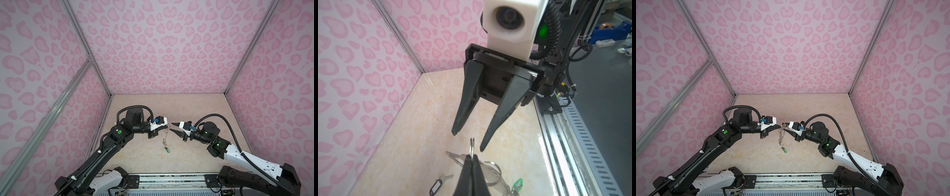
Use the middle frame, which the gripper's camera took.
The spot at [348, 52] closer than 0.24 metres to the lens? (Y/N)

N.

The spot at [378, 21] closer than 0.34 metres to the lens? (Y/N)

N.

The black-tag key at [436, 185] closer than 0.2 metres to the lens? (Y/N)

N.

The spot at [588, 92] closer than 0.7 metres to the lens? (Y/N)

Y.

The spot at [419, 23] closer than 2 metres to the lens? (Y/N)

Y.

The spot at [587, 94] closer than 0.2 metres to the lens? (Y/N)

N.

